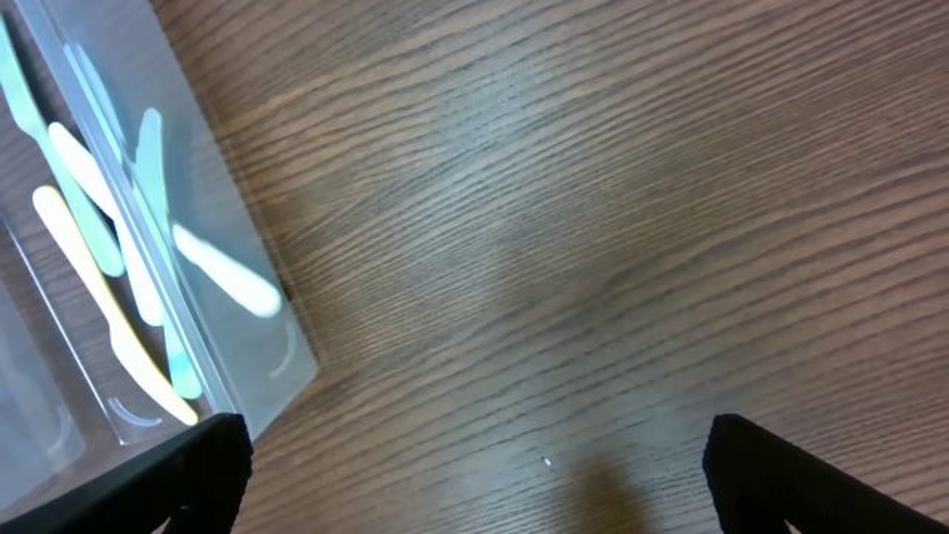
The left/right gap between the gripper fingers and the white plastic utensil located at (150, 378) measures 20.5cm to the left.
The z-distance from the camera to the white plastic utensil located at (150, 378) is 30.4cm.
